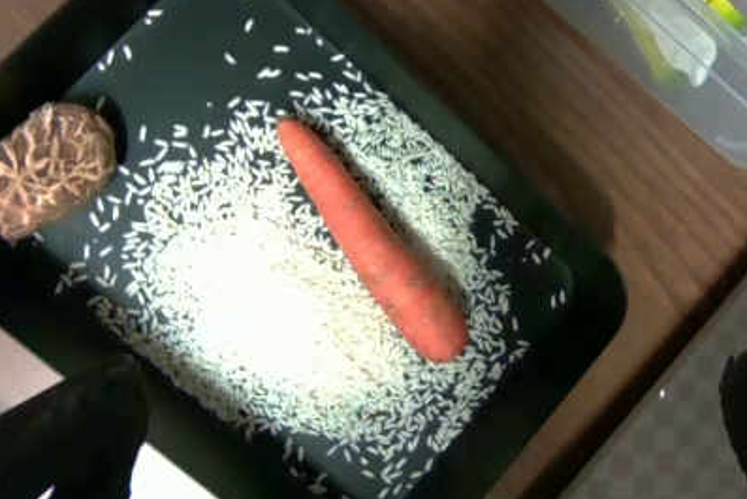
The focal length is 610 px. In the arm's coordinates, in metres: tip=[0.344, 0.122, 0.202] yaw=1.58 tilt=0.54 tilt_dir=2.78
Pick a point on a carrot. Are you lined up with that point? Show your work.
Carrot: at (401, 283)
Spot straight below the gripper: (344, 257)
Gap right in the picture ≈ 0.025 m
Gap up in the picture ≈ -0.011 m
Picture right, in the arm's axes = (cos(yaw), sin(yaw)) = (cos(1.58), sin(1.58)) = (-0.009, 1.000)
Picture up, in the arm's axes = (-sin(yaw), cos(yaw)) = (-1.000, -0.009)
Move = gap right × picture right + gap up × picture up = 0.025 × (-0.009, 1.000) + (-0.011) × (-1.000, -0.009) = (0.011, 0.025) m
Target = tip + move = (0.344, 0.122) + (0.011, 0.025) = (0.355, 0.147) m
Distance to move = √(0.011² + 0.025²) = 0.027 m
Lined up (within 0.02 m)? 0.027 ≥ 0.02, so no
